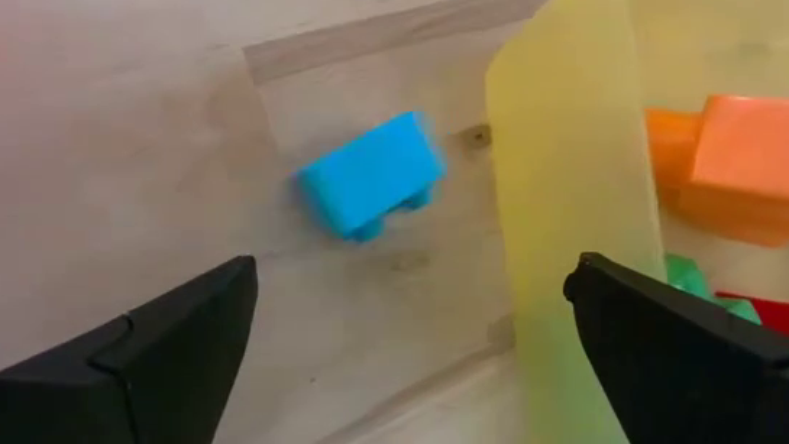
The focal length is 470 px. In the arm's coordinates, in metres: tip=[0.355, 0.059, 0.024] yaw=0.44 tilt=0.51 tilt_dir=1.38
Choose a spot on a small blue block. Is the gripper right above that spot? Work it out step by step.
Small blue block: pixel (369, 172)
Going straight down, the gripper lands at: (364, 259)
Error right in the image ≈ -0.009 m
Error up in the image ≈ 0.024 m
Image right, in the arm's axes = (cos(yaw), sin(yaw)) = (cos(0.44), sin(0.44)) = (0.905, 0.426)
Image up, in the arm's axes = (-sin(yaw), cos(yaw)) = (-0.426, 0.905)
Move = error right × image right + error up × image up = -0.009 × (0.905, 0.426) + 0.024 × (-0.426, 0.905) = (-0.018, 0.018) m
Target = tip + move = (0.355, 0.059) + (-0.018, 0.018) = (0.337, 0.077) m
Distance to move = √((-0.018)² + 0.018²) = 0.025 m
Lined up (within 0.02 m)? 0.025 ≥ 0.02, so no
